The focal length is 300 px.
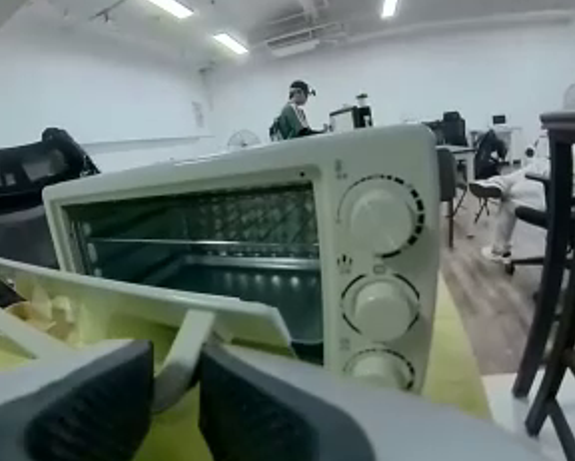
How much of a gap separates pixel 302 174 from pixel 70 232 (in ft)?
1.04

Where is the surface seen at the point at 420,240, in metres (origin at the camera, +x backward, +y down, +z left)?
(-0.201, 0.007, -0.086)

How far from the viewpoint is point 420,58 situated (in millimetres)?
5160

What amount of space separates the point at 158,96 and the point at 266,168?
16.460 feet

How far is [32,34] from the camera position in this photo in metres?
2.04

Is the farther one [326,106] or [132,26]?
[326,106]

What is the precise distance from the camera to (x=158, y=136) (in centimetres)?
429.2

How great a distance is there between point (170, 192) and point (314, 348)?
20.2cm

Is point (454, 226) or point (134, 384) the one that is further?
point (454, 226)

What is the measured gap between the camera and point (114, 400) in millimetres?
77

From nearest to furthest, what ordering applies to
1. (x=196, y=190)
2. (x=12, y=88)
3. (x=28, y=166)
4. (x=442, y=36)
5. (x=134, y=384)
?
(x=134, y=384)
(x=196, y=190)
(x=28, y=166)
(x=12, y=88)
(x=442, y=36)

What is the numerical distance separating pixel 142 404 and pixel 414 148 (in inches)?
7.49

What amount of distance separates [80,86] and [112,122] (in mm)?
673

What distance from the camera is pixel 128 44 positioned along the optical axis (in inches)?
137.90

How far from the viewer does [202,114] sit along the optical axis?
5603 mm

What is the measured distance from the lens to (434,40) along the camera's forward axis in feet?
16.39

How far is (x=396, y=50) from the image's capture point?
5.21 meters

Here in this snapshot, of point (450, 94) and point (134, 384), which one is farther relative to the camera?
point (450, 94)

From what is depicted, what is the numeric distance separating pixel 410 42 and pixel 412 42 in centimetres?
3.7

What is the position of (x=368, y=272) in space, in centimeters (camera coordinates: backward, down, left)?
(-21.6, 2.9, -5.6)

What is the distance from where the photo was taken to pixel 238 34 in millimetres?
5013

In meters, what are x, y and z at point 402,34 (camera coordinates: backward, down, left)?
(-5.096, -3.472, -2.358)

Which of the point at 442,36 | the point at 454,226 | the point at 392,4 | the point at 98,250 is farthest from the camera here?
the point at 442,36
